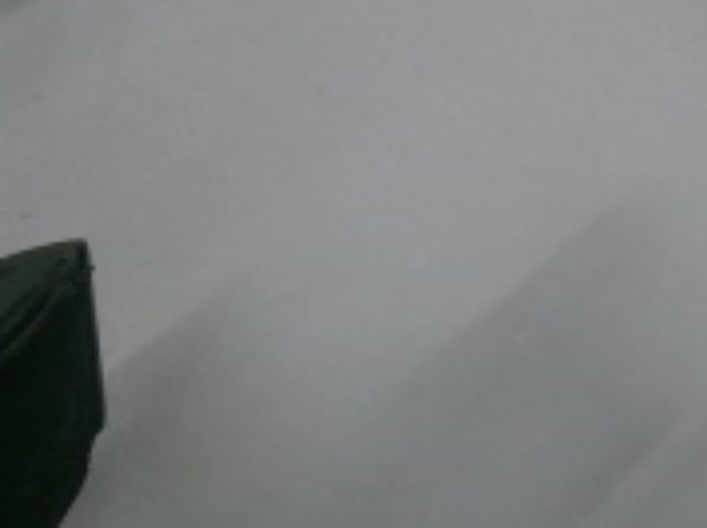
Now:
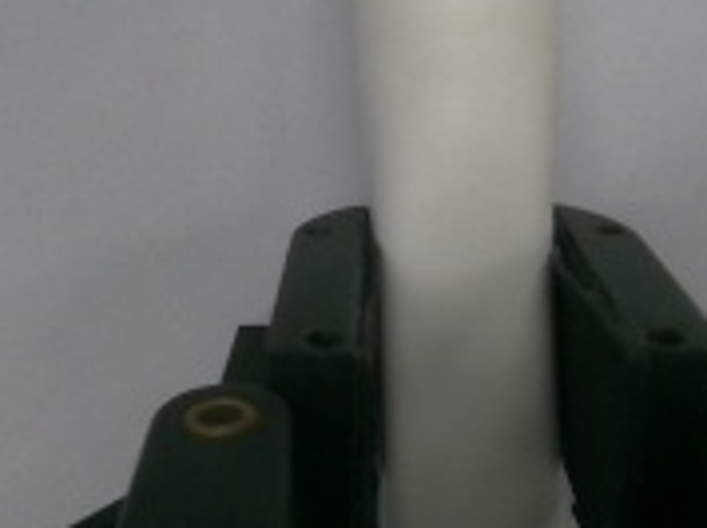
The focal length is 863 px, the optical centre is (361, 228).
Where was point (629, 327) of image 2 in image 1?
on the gripper
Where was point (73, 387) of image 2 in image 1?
out of view
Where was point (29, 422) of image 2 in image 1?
out of view
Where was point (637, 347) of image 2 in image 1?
on the gripper
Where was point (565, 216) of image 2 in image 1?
on the gripper
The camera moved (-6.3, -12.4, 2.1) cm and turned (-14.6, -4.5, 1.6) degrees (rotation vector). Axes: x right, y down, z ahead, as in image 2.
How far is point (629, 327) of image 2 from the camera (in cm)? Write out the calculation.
Same point in image 1: it moves with the camera, so can't triangulate
Depth by eye ≈ 7.0 cm
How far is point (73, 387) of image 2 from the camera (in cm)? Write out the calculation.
Same point in image 1: out of view, so can't triangulate
Depth by eye ≈ 11.2 cm
